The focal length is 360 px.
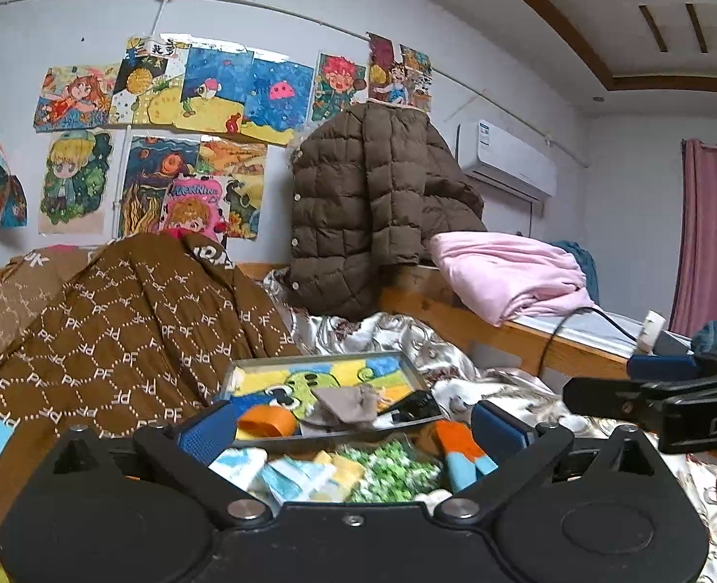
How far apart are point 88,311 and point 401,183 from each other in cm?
80.9

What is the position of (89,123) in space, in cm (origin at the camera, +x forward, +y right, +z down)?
(92.6, -93.7, -61.1)

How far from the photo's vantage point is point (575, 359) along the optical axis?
544 mm

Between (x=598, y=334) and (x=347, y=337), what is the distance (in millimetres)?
600

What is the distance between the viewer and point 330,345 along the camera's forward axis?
0.923m

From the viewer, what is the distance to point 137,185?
1077 mm

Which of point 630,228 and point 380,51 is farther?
point 630,228

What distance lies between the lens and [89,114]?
91.8 centimetres

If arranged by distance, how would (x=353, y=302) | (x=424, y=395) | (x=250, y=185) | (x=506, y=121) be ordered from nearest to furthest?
(x=424, y=395) → (x=353, y=302) → (x=250, y=185) → (x=506, y=121)

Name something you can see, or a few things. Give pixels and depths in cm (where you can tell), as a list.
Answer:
- grey metal tray (393, 379): 71.1 cm
- brown patterned quilt (130, 331): 62.4 cm
- pink blanket (511, 277): 72.5 cm
- cable (560, 325)
- grey sock (345, 404): 53.0 cm
- white-blue sock (272, 472): 37.2 cm

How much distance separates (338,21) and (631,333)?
1.655 metres

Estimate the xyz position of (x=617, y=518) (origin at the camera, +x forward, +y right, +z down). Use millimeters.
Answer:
(44, 47, 40)

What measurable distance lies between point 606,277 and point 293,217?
2.623 metres

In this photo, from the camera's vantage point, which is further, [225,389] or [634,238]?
[634,238]

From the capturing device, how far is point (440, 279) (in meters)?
0.887

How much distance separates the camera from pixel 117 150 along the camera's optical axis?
1009mm

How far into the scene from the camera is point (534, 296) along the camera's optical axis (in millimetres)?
725

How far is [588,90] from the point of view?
2174mm
